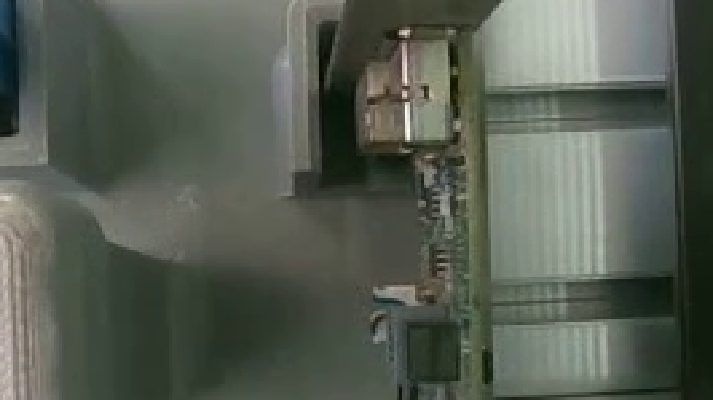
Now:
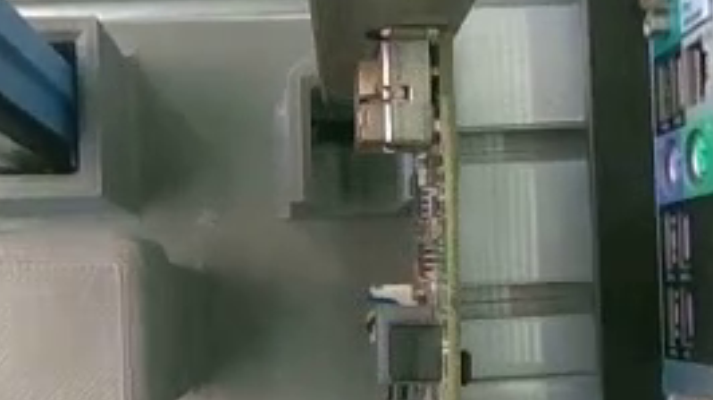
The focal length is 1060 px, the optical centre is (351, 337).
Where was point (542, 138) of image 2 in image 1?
[610, 100]
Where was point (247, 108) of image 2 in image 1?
[242, 62]
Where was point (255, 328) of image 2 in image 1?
[252, 336]
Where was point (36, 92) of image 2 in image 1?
out of view
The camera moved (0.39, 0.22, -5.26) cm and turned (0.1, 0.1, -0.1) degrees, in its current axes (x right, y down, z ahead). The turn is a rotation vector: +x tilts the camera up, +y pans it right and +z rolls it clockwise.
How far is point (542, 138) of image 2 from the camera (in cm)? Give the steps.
Match in image 1: (610, 100)
Lens distortion: small
Corrected for the turn = (610, 100) rotated by (-0.1, -0.1, 0.1) degrees = (608, 102)
Parallax in x = 608 − 542 = 66 px
Pixels from centre = 608 − 351 = 257 px
Depth = (focal length × move right − pixels from centre × move ahead) ÷ parallax = (1060 × 0.39 − 257 × (-5.26)) ÷ 66 = (413.4 − (-1351.82)) ÷ 66 = 1765.22 ÷ 66 = 26.7 cm
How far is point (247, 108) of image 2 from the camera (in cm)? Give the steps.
Match in image 1: (242, 62)
Lens distortion: small
Corrected for the turn = (242, 62) rotated by (-0.1, -0.1, 0.1) degrees = (241, 64)
Parallax in y = 64 − 108 = -44 px
Pixels from centre = 64 − 337 = -273 px
Depth = (focal length × move down − pixels from centre × move ahead) ÷ parallax = (1060 × 0.22 − (-273) × (-5.26)) ÷ (-44) = (233.2 − 1435.98) ÷ (-44) = -1202.78 ÷ (-44) = 27.3 cm
